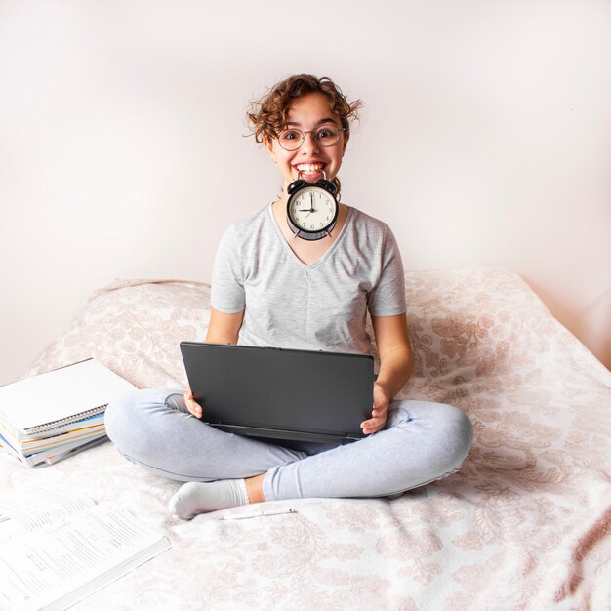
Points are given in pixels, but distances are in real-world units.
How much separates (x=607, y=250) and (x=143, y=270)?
1.62 metres

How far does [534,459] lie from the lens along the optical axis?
1511 millimetres

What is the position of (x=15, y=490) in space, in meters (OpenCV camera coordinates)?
(-0.58, 0.37, 1.41)

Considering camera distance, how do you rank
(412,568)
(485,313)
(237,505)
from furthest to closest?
(485,313)
(237,505)
(412,568)

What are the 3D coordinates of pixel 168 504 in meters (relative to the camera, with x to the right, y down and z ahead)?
(-0.26, 0.38, 1.35)

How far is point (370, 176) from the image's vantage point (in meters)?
2.27

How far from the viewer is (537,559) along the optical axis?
1149 mm

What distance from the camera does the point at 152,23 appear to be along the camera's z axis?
2.09 m

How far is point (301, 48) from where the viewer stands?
2160 millimetres

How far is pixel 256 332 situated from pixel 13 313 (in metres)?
1.09

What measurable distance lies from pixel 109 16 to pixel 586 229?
1.71 metres

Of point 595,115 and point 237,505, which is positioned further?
point 595,115

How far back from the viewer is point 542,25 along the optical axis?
222 centimetres

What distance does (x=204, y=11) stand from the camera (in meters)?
2.09

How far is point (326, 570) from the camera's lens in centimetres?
112

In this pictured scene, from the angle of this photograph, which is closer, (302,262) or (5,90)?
(302,262)

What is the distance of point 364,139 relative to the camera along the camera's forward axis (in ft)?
7.34

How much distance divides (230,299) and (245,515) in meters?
0.49

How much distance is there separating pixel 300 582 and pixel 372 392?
33 centimetres

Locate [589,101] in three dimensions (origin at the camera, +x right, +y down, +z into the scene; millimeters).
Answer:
(936, -675, 2320)

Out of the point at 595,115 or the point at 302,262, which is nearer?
the point at 302,262

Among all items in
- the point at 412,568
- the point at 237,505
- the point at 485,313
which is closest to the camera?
the point at 412,568

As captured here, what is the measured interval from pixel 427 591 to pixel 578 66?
72.6 inches
